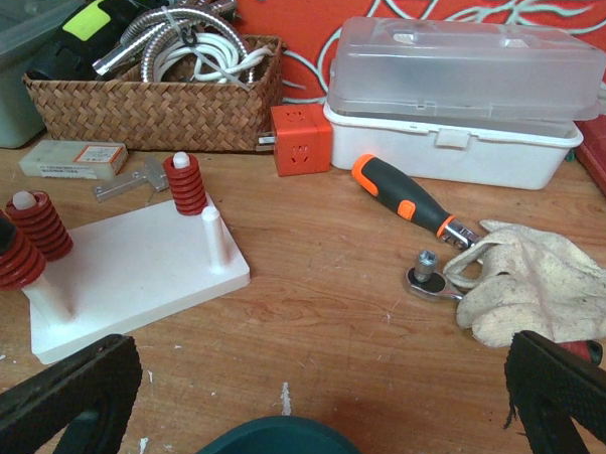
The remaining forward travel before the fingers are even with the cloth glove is 18.2 centimetres.
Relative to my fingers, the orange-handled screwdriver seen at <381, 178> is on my right.
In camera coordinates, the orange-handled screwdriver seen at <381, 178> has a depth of 39.6 centimetres.
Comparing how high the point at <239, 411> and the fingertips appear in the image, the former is lower.
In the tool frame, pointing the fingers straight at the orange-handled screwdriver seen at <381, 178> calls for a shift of 5.6 centimetres to the right and 7.2 centimetres down.
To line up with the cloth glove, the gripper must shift right.
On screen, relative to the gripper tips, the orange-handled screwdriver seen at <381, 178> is higher.
